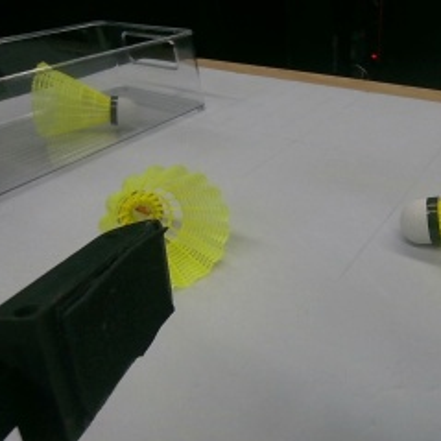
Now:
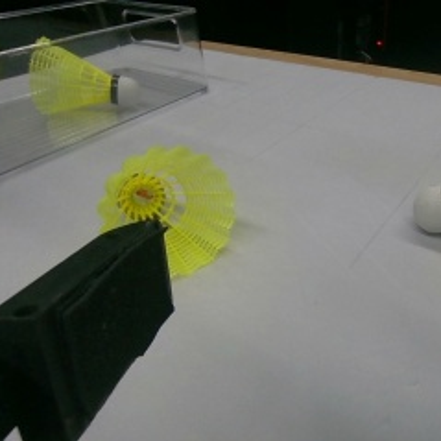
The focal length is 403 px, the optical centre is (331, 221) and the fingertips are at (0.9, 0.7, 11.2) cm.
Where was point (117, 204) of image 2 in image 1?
[117, 220]
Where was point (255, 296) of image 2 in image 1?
[249, 306]
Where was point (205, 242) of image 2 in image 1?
[202, 256]
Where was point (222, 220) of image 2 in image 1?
[217, 234]
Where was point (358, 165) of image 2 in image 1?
[349, 179]
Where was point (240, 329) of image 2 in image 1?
[235, 338]
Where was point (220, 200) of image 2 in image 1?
[215, 215]
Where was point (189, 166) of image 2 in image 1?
[185, 183]
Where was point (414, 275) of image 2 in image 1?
[401, 285]
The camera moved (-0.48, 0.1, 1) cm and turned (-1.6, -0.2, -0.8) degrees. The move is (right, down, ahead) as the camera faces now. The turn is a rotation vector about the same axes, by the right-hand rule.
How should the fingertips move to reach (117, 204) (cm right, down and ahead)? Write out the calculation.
Same point in image 1: (117, 220)
Lens distortion: small
Without the rotation = (117, 220) rotated by (1.6, 0.2, 0.8) degrees = (119, 206)
Parallax in x = 119 - 117 = 2 px, too small to triangulate
Depth by eye ≈ 20.6 cm
Right of the camera = (x - centre x) × depth / focal length = (117 - 331) × 20.6 / 403 = -10.9 cm
Down from the camera = (y - centre y) × depth / focal length = (204 - 221) × 20.6 / 403 = -0.9 cm
From the fingertips = (right, down, depth) - fingertips = (-10.9, -0.9, 20.6) - (0.9, 0.7, 11.2) = (-11.8, -1.6, 9.4) cm
Is that point where the fingertips would close? no
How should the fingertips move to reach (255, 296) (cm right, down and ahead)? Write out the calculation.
Same point in image 1: (249, 306)
Lens distortion: small
Without the rotation = (249, 306) rotated by (1.6, 0.2, 0.8) degrees = (250, 293)
Parallax in x = 250 - 255 = -5 px, too small to triangulate
Depth by eye ≈ 19.1 cm
Right of the camera = (x - centre x) × depth / focal length = (255 - 331) × 19.1 / 403 = -3.6 cm
Down from the camera = (y - centre y) × depth / focal length = (296 - 221) × 19.1 / 403 = 3.6 cm
From the fingertips = (right, down, depth) - fingertips = (-3.6, 3.6, 19.1) - (0.9, 0.7, 11.2) = (-4.5, 2.9, 7.9) cm
Is that point where the fingertips would close? no
